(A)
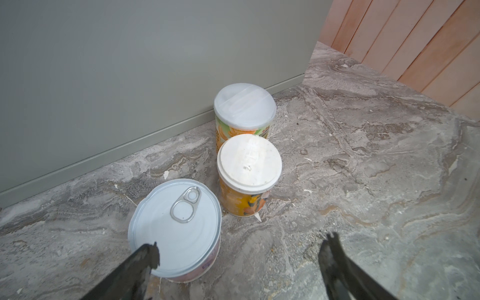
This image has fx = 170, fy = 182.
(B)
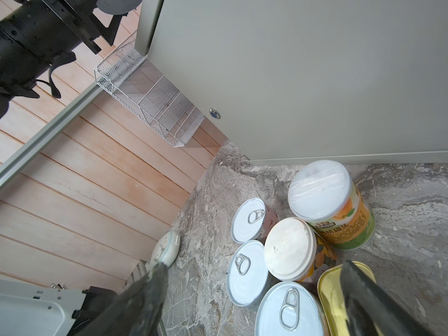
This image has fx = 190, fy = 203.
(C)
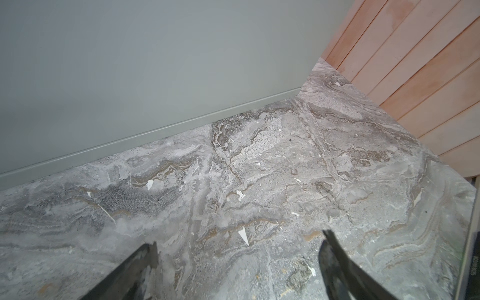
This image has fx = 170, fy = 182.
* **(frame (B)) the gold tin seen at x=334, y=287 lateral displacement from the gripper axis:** Right by 8.1 cm.
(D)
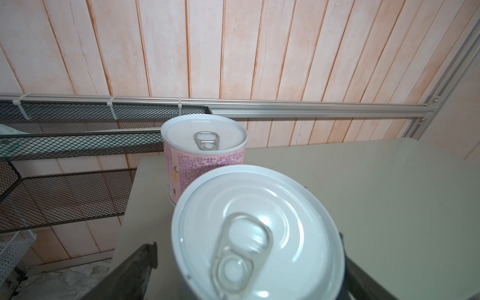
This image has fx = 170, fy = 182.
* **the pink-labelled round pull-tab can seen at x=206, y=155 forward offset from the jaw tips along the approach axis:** 4.6 cm.
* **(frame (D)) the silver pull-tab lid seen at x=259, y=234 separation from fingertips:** 2.9 cm.
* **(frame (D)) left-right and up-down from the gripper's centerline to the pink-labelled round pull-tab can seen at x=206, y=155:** Left by 2.0 cm, up by 3.3 cm.
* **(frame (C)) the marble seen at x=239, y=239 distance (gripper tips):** 12.0 cm.
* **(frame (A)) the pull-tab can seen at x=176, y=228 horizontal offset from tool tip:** Left by 4.8 cm.
